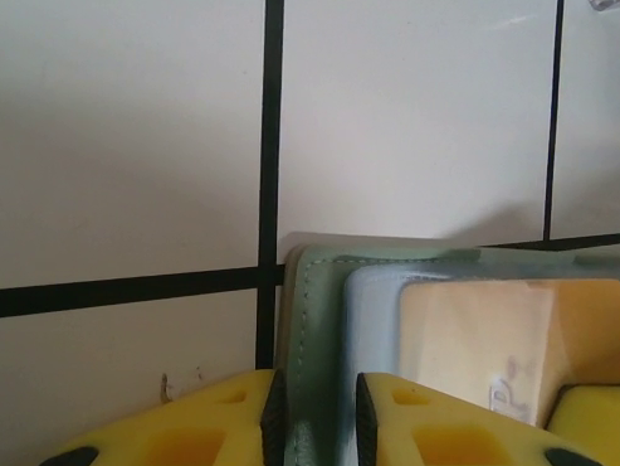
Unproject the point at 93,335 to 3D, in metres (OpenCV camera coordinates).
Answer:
(-0.033, 0.015, 0.075)

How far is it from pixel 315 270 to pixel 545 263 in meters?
0.084

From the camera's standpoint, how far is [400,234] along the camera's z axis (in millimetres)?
113

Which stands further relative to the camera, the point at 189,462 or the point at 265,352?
the point at 265,352

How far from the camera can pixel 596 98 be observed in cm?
16.3

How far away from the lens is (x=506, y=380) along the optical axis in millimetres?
122

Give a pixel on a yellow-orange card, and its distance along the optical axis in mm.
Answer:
(506, 324), 121 mm

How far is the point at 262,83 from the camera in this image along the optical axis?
88mm

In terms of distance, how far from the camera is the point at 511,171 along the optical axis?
0.137m

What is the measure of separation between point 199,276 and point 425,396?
4.2cm

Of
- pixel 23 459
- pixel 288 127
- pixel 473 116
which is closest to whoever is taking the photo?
pixel 23 459

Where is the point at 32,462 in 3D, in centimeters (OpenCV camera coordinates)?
(-4.0, 3.3, 7.2)

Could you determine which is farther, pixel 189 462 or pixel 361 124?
pixel 361 124

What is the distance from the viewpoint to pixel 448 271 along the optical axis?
0.119 meters

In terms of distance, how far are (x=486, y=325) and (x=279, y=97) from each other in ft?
0.239

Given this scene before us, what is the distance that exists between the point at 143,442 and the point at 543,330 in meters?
0.098

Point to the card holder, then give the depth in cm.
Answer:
(320, 286), 9.8 cm

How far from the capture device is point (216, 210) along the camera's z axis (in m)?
0.085

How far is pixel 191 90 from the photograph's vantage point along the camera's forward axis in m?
0.080
